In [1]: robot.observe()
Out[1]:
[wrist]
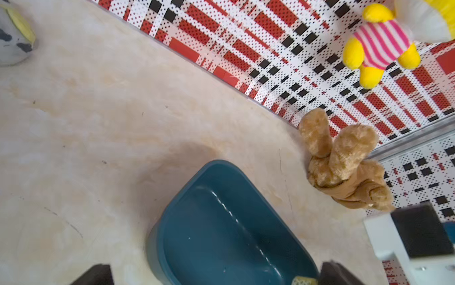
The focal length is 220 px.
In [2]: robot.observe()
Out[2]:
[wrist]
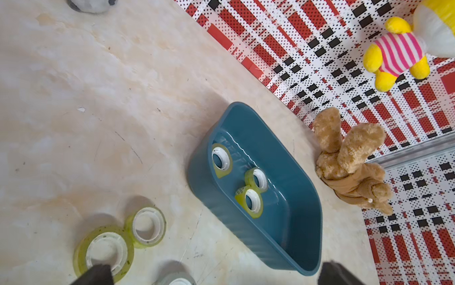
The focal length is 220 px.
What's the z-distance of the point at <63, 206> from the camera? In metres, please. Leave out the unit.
0.198
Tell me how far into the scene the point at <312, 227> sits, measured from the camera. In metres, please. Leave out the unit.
0.393
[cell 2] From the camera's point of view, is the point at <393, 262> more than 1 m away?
no
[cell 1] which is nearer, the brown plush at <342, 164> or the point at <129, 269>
point at <129, 269>
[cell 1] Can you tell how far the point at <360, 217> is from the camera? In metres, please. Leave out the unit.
0.661
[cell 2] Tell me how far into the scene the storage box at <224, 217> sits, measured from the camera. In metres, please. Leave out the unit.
0.301
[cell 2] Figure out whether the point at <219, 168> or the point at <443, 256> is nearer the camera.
point at <219, 168>
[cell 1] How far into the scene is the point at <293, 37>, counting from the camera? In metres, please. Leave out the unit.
0.490
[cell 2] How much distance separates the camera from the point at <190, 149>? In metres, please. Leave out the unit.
0.334
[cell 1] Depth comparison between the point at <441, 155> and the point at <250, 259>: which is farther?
point at <441, 155>
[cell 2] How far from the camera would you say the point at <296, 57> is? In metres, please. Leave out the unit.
0.595
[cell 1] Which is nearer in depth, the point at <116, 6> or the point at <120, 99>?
point at <120, 99>
